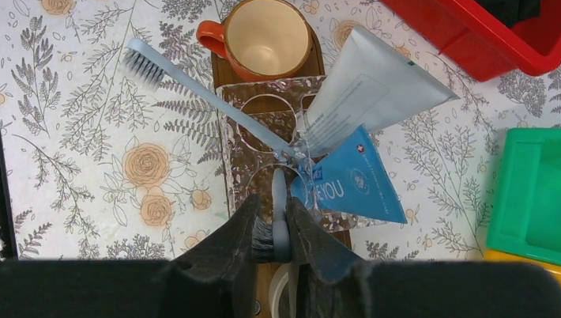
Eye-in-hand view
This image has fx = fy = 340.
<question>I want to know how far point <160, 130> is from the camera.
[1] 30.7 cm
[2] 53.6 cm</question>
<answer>1</answer>
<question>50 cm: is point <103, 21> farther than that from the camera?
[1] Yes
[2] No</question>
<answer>2</answer>
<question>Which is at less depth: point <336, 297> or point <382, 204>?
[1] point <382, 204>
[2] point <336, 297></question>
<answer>2</answer>
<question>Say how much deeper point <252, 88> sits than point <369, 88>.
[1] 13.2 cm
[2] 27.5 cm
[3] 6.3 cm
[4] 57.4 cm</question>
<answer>3</answer>
